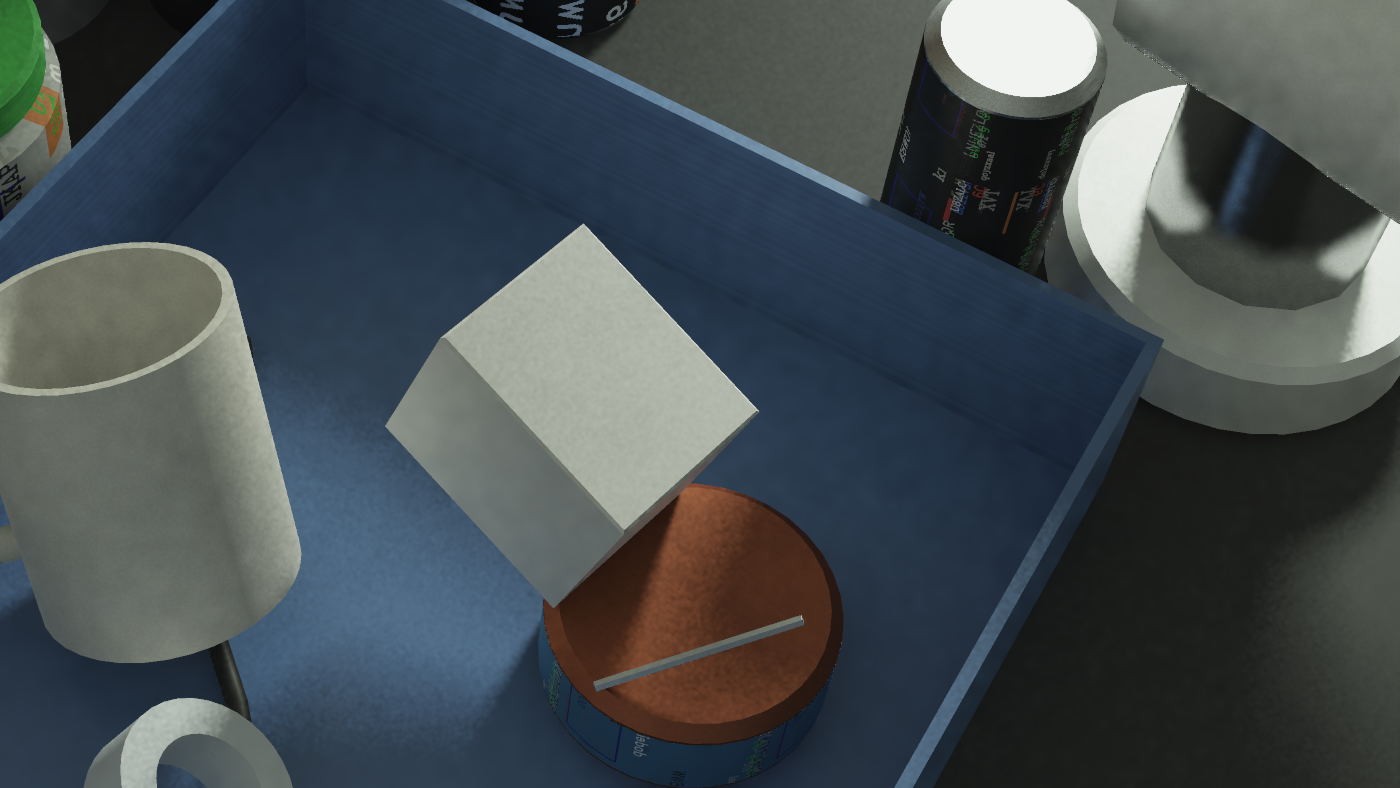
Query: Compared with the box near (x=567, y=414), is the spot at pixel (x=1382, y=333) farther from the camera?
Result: yep
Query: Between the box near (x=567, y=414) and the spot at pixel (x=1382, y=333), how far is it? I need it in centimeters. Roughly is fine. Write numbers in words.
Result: twenty-nine centimetres
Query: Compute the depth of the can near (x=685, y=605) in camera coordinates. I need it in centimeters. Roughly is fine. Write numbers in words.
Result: sixty-nine centimetres
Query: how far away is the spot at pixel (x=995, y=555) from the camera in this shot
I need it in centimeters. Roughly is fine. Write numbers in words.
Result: seventy-six centimetres
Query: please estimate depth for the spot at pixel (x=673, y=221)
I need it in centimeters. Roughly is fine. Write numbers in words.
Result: seventy-nine centimetres
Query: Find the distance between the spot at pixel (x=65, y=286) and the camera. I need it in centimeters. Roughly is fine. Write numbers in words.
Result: sixty-eight centimetres
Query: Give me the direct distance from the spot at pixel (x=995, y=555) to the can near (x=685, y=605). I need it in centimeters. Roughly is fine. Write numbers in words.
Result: eleven centimetres
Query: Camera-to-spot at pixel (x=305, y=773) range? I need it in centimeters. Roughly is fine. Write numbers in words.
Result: sixty-nine centimetres
